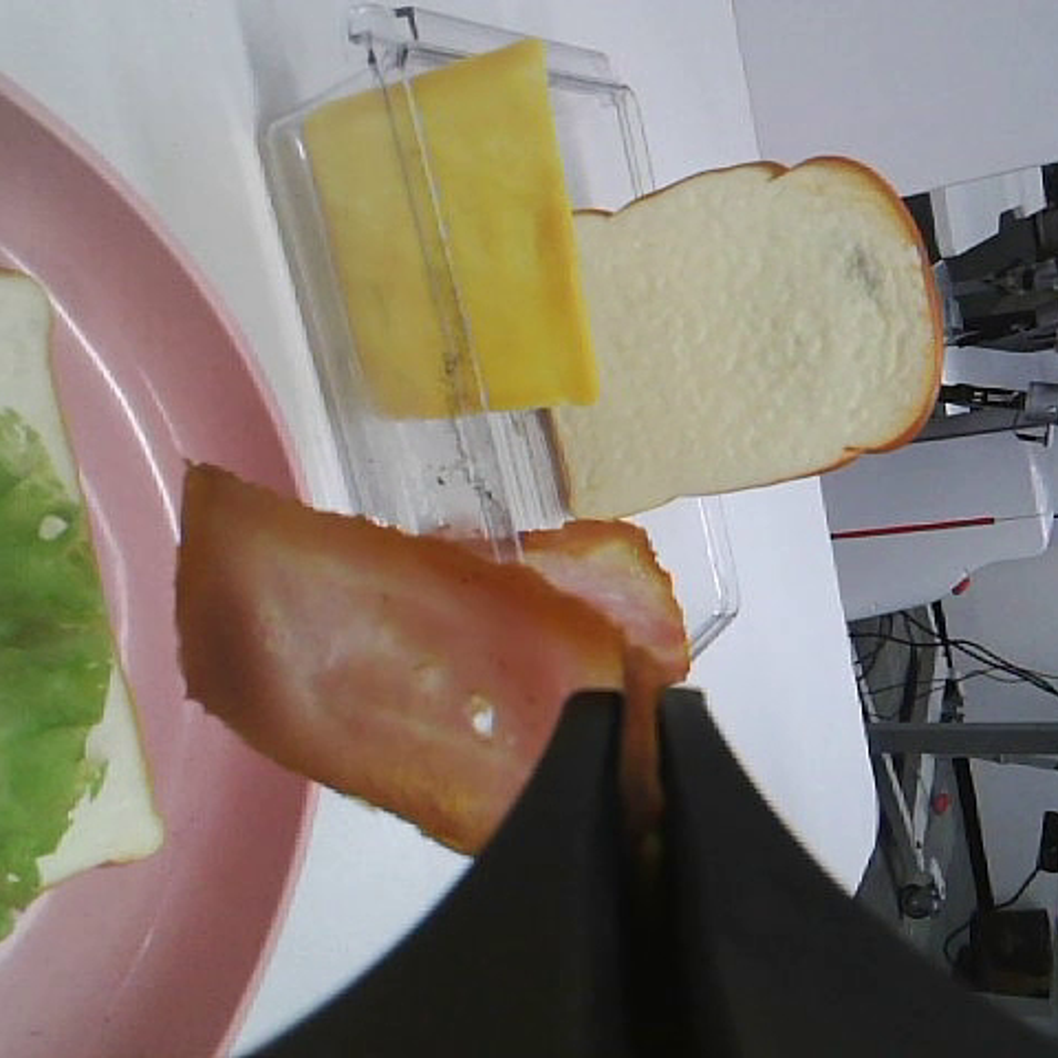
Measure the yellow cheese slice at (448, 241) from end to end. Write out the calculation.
Physical size ~ 7.8 cm
Edges: (420, 76), (477, 408)
Apparent size = sqrt((477 - 420)**2 + (408 - 76)**2) = 337 px
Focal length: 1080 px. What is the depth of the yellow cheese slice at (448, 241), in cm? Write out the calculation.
Depth = focal length * physical size / apparent size = 1080 * 7.8 / 337 = 25.0 cm
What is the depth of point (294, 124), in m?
0.282
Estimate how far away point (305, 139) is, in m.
0.281
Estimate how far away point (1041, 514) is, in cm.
170.0
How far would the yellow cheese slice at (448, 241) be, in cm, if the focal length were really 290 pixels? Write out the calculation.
Depth = focal length * physical size / apparent size = 290 * 7.8 / 337 = 6.7 cm
